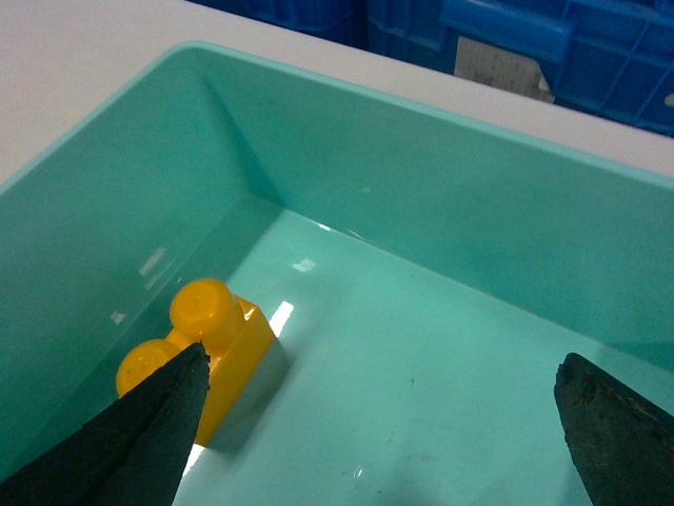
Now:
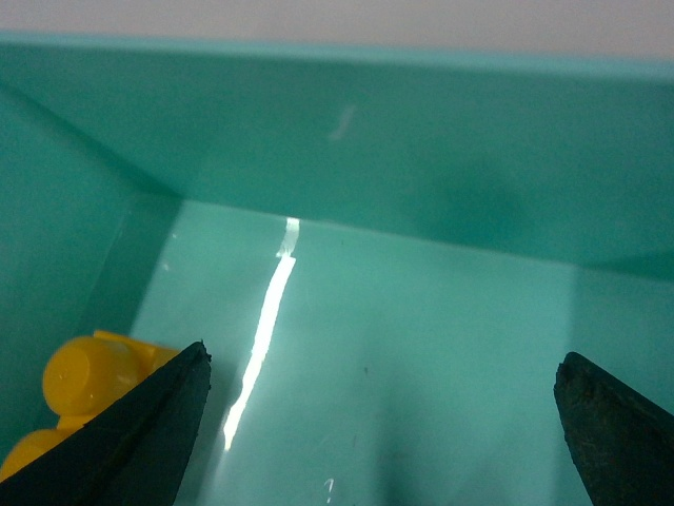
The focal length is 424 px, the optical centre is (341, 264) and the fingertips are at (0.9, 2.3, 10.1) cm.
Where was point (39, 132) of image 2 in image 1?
[208, 118]
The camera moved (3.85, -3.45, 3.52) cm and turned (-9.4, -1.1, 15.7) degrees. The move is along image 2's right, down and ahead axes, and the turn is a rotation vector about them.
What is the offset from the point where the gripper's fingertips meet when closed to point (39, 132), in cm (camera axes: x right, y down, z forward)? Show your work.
Same point in image 1: (208, 118)
Lens distortion: small
Corrected for the turn = (208, 118) rotated by (9.4, 1.1, -15.7) degrees = (162, 81)
Disparity in x = 162 - 39 = 123 px
Pixels from centre = 162 - 341 = -179 px
Depth = (focal length * move right - pixels from centre * move ahead) / disparity = (424 * 3.85 - (-179) * 3.52) / 123 = (1632.4 - (-630.08)) / 123 = 2262.48 / 123 = 18.4 cm
Right of the camera = (x - centre x) * depth / focal length = (39 - 341) * 18.4 / 424 = -13.1 cm
Down from the camera = (y - centre y) * depth / focal length = (132 - 264) * 18.4 / 424 = -5.7 cm
Offset = (right, down, depth) - fingertips = (-13.1, -5.7, 18.4) - (0.9, 2.3, 10.1) = (-14.0, -8.0, 8.3) cm
Is that point where the fingertips would close? no
